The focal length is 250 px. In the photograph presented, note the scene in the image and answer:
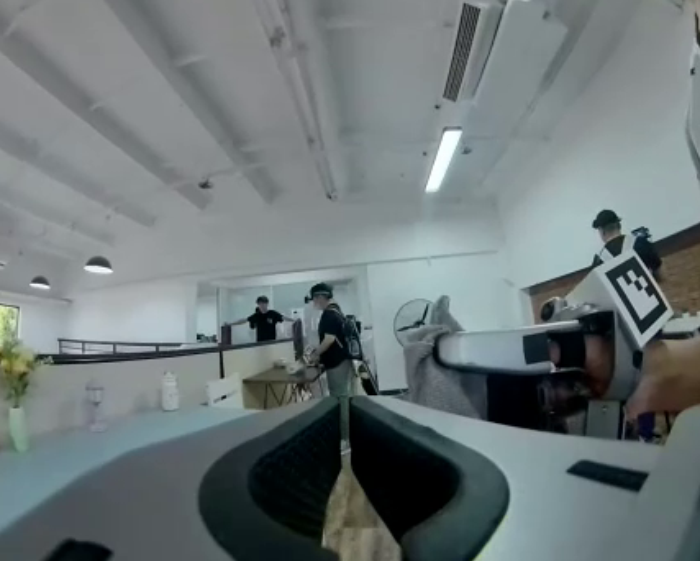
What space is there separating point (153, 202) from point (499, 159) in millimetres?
6191

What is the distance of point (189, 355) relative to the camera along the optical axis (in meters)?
1.29

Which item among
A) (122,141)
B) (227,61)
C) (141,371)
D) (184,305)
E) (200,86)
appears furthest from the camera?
(184,305)

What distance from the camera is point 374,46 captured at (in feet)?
5.86

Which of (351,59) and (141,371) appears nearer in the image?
(141,371)

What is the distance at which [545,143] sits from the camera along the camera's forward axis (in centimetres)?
263.4

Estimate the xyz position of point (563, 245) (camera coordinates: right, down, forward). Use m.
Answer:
(2.795, -0.446, 2.681)

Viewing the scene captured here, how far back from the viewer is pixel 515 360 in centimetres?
14.0

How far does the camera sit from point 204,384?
1.36 m

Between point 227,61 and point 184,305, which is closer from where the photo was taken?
point 227,61

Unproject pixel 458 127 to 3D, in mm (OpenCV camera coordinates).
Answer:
(1077, -1503, 2105)

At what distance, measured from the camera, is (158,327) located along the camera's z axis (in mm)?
4210

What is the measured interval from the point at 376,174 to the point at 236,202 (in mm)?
2772

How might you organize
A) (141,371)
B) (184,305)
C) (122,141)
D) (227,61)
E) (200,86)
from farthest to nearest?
(184,305)
(122,141)
(200,86)
(227,61)
(141,371)

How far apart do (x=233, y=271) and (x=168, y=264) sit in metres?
1.62

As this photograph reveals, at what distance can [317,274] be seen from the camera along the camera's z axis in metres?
4.84

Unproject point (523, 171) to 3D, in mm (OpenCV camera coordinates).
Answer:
(2698, -1667, 3218)

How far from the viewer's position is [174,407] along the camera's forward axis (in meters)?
0.93

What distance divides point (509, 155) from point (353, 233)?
9.083 feet

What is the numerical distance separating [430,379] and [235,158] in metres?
3.87

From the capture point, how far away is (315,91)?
2.09 m

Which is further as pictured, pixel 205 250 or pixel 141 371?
pixel 205 250

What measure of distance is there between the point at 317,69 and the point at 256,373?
2.87 metres
